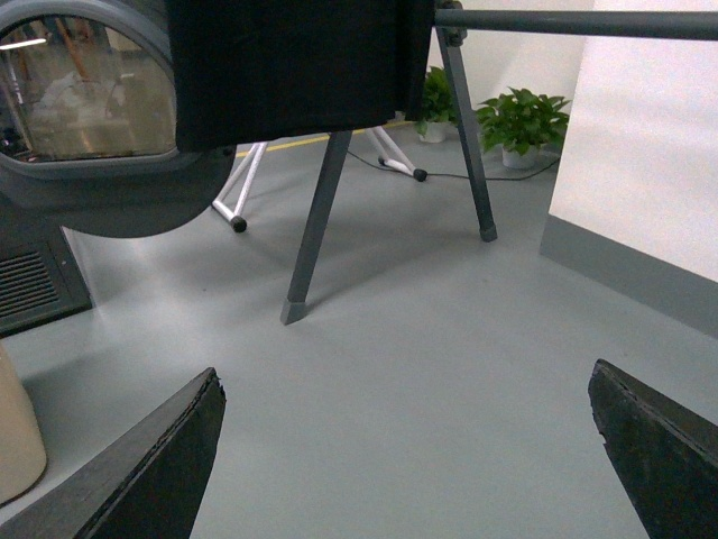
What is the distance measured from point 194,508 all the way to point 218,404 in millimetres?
20

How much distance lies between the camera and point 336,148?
0.857 m

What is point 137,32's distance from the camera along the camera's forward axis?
2.258 ft

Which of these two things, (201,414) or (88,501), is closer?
(88,501)

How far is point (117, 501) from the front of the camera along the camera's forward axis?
2.51 inches

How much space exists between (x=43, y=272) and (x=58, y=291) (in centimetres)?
9.0

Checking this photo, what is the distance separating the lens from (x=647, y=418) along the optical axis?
8.1 cm

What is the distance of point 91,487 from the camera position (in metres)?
0.066

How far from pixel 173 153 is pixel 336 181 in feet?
0.998

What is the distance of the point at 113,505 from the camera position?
6.3 centimetres

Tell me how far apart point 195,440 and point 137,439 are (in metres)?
0.012

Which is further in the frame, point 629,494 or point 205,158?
point 205,158

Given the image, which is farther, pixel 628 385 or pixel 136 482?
pixel 628 385

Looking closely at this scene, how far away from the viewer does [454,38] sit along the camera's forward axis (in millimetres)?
977

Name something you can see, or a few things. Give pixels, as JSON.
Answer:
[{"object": "white-legged stand", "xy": [242, 190]}]

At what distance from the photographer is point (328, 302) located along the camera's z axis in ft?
3.561

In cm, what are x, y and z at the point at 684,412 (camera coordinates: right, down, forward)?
(5.7, 2.4, 7.8)

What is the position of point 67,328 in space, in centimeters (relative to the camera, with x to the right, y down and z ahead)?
(-68.3, 12.5, 103.7)
